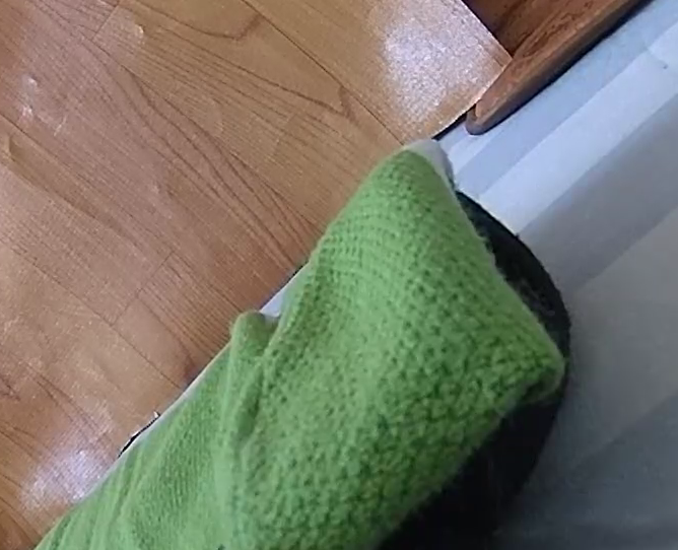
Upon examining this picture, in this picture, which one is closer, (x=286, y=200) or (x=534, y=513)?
(x=534, y=513)

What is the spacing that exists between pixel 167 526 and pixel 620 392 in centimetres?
10.8

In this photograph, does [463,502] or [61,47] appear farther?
[61,47]

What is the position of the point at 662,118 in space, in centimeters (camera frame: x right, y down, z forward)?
(9.9, -5.1, 21.4)

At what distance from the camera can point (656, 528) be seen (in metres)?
0.12

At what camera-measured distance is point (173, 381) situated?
56.6 centimetres

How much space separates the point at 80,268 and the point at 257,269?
13.7 centimetres

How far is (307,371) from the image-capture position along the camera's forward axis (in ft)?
0.40

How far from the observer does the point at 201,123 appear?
48.2 cm

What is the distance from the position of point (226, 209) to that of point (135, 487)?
0.33m

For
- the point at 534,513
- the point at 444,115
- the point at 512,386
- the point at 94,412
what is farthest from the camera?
the point at 94,412

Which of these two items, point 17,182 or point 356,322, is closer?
point 356,322

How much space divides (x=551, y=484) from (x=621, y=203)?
0.298ft

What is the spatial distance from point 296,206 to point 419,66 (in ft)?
0.41

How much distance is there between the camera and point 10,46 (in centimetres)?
46.7

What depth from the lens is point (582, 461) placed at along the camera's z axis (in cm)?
14.4

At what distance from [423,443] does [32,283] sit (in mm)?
509

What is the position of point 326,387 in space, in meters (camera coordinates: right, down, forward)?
(-0.002, 0.017, 0.113)

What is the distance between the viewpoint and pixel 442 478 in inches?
3.90

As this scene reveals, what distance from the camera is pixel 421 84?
440mm

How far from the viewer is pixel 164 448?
0.616 feet

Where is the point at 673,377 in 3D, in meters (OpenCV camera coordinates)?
(0.067, 0.019, 0.138)

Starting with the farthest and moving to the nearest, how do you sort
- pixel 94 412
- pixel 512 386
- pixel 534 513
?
pixel 94 412
pixel 534 513
pixel 512 386
